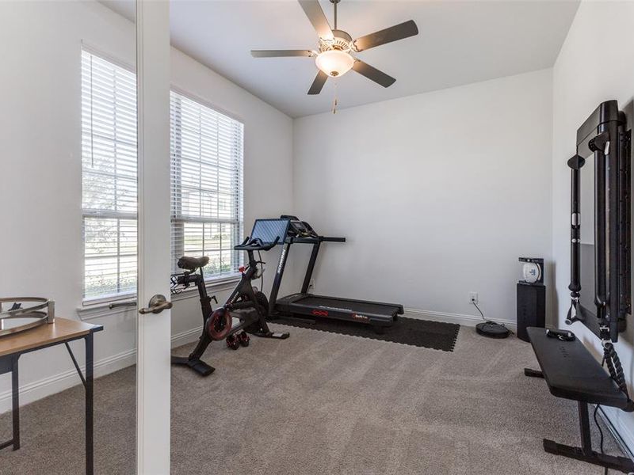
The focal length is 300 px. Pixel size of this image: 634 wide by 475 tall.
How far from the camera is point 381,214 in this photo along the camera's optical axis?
4.33 m

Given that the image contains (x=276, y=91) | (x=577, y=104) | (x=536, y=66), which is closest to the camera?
(x=577, y=104)

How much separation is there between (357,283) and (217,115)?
2.94 meters

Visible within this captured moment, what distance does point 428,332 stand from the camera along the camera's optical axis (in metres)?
3.50

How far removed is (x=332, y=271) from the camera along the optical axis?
186 inches

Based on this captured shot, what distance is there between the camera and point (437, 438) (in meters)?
1.71

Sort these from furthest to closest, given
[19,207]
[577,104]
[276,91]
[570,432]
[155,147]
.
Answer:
1. [276,91]
2. [577,104]
3. [570,432]
4. [19,207]
5. [155,147]

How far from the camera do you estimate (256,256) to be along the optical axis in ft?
14.3

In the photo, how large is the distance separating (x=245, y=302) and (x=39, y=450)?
6.55ft

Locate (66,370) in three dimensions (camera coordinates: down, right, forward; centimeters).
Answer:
(53, -100, 126)

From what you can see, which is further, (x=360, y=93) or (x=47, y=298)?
(x=360, y=93)

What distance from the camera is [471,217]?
12.3 feet

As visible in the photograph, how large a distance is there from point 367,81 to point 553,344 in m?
3.28

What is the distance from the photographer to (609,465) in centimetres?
145

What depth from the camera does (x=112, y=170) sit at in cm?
128

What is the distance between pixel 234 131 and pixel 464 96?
2975mm

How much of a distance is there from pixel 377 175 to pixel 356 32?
1934 millimetres

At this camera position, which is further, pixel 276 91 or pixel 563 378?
pixel 276 91

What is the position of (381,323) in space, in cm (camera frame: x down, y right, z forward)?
(98, 75, 344)

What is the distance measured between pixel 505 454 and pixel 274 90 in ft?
14.0

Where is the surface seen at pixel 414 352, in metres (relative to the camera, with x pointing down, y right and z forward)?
(1.13, 0.96, 2.94)

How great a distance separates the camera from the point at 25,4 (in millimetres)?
1415

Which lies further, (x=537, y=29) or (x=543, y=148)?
(x=543, y=148)
